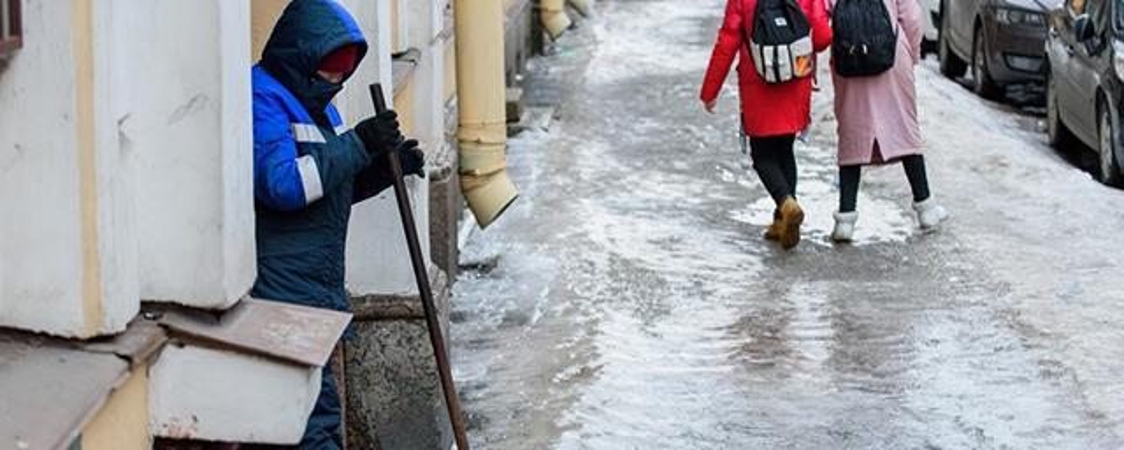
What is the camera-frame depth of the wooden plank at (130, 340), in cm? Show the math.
Opposite edges: (81, 347), (167, 335)
Actual span across the line of sight ≈ 17.3 cm
Span in the image = √((167 - 81)² + (347 - 335)²) = 87 px
Focal length ≈ 2250 px
Depth = focal length · actual span / span in the image = 2250 · 17.3 / 87 = 447.4 cm
